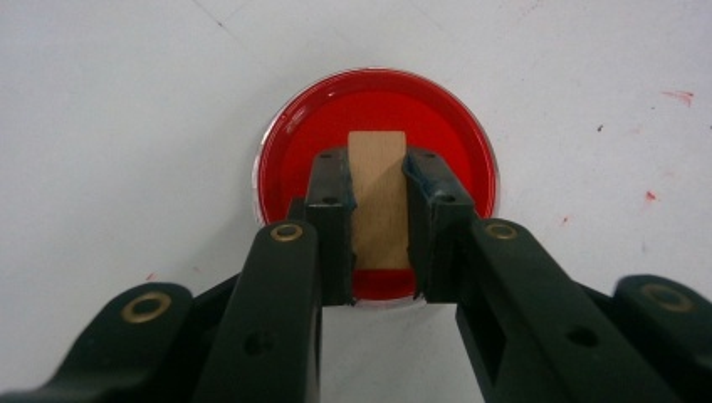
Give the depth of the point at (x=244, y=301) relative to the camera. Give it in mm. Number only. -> 58
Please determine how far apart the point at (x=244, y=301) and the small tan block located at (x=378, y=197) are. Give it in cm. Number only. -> 5.1
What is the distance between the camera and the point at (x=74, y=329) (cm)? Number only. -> 11.8
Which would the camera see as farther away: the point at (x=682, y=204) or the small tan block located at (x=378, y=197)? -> point at (x=682, y=204)
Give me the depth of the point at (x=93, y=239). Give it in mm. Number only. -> 123
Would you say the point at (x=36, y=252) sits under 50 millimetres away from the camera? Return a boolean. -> False
